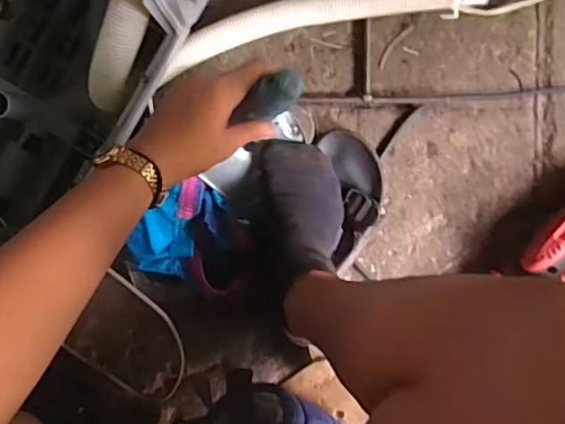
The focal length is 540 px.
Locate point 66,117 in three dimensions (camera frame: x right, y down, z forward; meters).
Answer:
(-0.239, -0.104, 0.553)

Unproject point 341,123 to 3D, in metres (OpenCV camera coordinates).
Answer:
(0.069, -0.110, 0.674)

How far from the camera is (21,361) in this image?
0.293 metres

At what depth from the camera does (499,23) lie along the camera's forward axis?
0.667 m

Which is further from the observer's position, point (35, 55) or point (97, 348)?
point (97, 348)

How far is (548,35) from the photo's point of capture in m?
0.671

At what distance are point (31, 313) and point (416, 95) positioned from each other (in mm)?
521

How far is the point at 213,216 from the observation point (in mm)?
660

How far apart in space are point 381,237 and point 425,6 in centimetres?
27.4

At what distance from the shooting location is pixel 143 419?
67.9cm

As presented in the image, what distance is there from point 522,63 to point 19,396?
0.635m

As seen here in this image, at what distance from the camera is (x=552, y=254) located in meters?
0.633

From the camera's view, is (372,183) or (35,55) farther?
(372,183)

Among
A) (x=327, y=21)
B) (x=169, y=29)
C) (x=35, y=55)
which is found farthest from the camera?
(x=327, y=21)

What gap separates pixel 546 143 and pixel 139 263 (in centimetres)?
50.3

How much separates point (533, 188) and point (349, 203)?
0.713 ft

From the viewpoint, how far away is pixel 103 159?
0.387 m

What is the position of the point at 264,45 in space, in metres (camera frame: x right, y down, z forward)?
(-0.023, -0.207, 0.655)

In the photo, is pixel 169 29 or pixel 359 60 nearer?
pixel 169 29

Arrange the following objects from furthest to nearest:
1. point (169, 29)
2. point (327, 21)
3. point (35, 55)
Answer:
point (327, 21)
point (35, 55)
point (169, 29)

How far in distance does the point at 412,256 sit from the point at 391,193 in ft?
0.263

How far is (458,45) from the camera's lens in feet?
2.192

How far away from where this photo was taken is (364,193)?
660 millimetres
